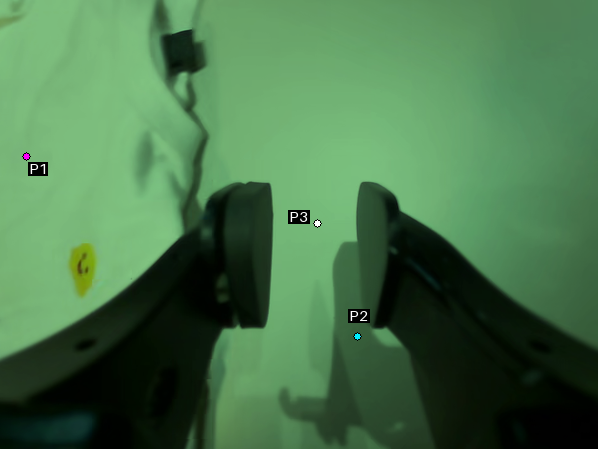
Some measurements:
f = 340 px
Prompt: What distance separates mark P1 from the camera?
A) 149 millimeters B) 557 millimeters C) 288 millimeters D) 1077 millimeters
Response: C

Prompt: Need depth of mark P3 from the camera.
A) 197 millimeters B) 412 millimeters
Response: A

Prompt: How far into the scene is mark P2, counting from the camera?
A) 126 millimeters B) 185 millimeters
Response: B

